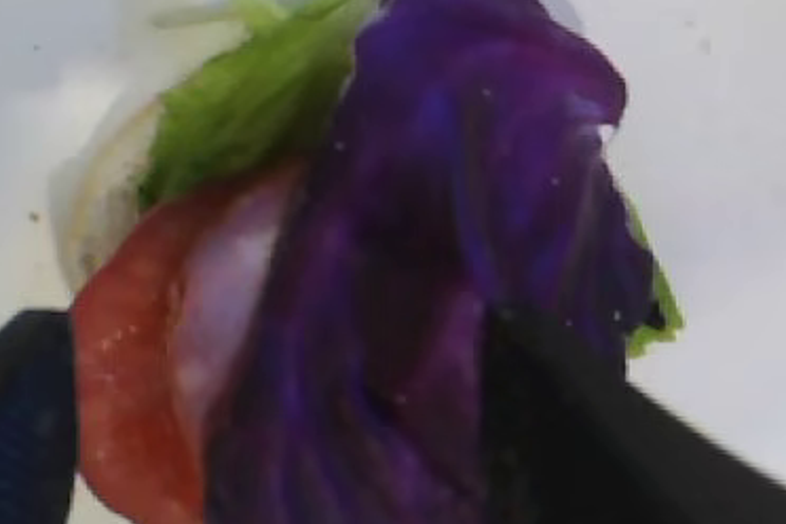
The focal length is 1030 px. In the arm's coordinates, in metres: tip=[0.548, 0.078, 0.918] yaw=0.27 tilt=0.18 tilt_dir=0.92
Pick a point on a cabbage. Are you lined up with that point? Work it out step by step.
Cabbage: pixel (461, 233)
Spot straight below the gripper: (243, 271)
Gap right in the image ≈ 0.030 m
Gap up in the image ≈ 0.007 m
Image right, in the arm's axes = (cos(yaw), sin(yaw)) = (cos(0.27), sin(0.27)) = (0.964, 0.267)
Image up, in the arm's axes = (-sin(yaw), cos(yaw)) = (-0.267, 0.964)
Move = gap right × image right + gap up × image up = 0.030 × (0.964, 0.267) + 0.007 × (-0.267, 0.964) = (0.027, 0.015) m
Target = tip + move = (0.548, 0.078) + (0.027, 0.015) = (0.575, 0.093) m
Length of the move = √(0.027² + 0.015²) = 0.031 m
Lined up (within 0.02 m)? 0.031 ≥ 0.02, so no
